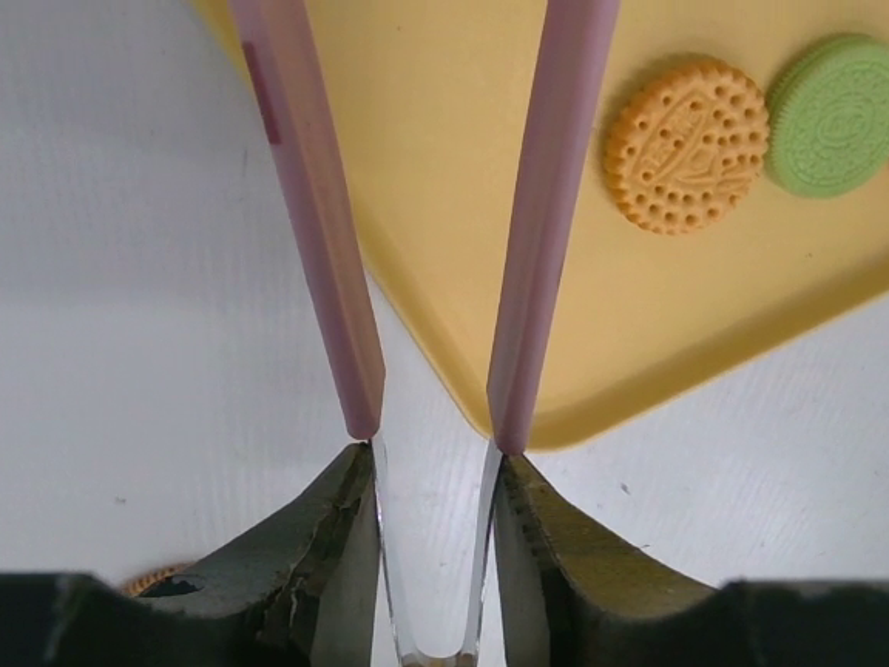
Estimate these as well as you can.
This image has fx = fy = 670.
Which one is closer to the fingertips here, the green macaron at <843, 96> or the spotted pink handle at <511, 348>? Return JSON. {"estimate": "spotted pink handle"}
